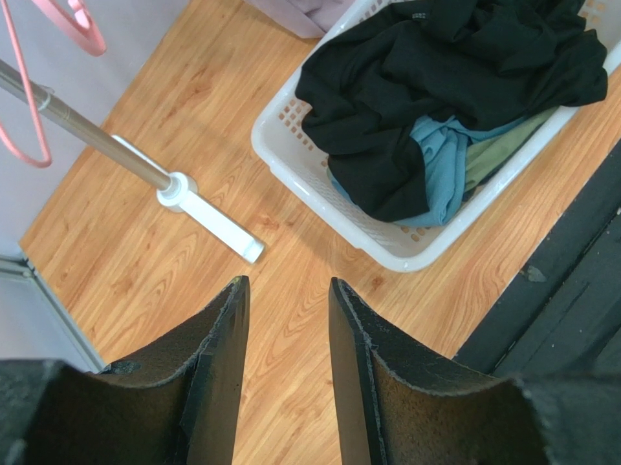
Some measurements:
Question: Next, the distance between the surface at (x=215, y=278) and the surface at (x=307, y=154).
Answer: 21.7 centimetres

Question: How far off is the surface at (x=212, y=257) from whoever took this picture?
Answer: Maybe 60.0 centimetres.

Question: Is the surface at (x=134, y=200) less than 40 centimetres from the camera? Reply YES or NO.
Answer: NO.

